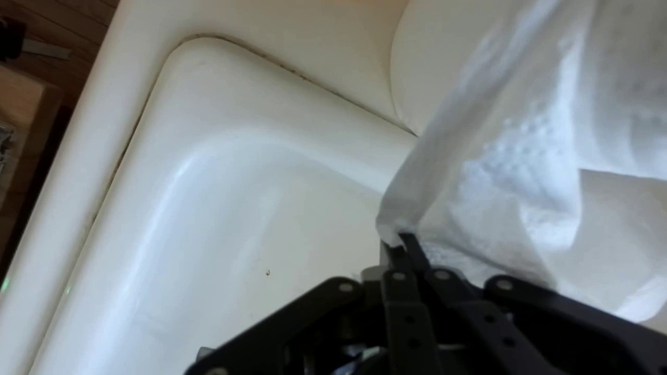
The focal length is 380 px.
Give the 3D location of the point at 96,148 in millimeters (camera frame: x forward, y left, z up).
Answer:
(251, 158, 27)

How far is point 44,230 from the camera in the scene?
26.3cm

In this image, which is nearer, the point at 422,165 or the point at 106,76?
the point at 422,165

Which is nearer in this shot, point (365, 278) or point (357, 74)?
point (365, 278)

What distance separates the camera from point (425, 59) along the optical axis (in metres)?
0.257

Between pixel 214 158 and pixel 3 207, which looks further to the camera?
pixel 3 207

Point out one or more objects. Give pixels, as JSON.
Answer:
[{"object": "paper towel", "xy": [501, 157]}]

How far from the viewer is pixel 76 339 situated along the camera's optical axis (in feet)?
0.875

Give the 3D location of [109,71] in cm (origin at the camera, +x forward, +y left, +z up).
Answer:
(24.2, 14.4, 7.5)

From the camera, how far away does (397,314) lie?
0.091 metres

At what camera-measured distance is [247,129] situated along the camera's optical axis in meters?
0.252

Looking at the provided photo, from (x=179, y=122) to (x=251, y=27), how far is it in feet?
0.249

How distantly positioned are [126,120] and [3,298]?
0.522ft

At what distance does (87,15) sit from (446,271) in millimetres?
1300

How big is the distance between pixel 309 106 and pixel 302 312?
6.61 inches

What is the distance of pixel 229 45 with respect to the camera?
0.245 metres

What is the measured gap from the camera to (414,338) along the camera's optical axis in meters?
0.081

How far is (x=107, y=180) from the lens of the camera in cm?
25.6
